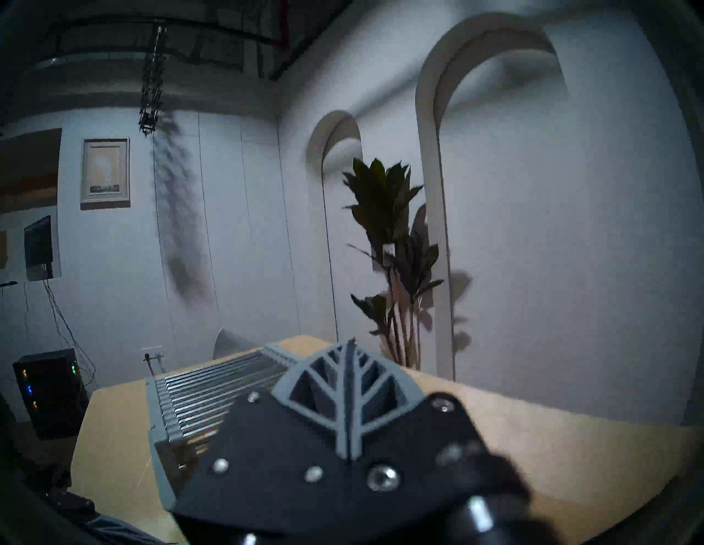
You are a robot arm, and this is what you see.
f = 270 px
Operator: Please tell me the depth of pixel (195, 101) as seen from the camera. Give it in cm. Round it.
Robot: Somewhere near 223 centimeters.
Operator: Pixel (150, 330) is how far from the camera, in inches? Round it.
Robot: Around 80 inches.
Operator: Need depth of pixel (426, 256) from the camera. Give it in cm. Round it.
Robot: It's 147 centimeters away.
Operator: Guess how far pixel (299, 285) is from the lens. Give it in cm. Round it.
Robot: It's 281 centimeters away.
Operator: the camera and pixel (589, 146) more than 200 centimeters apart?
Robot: No.
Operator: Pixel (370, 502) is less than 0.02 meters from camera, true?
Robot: No.
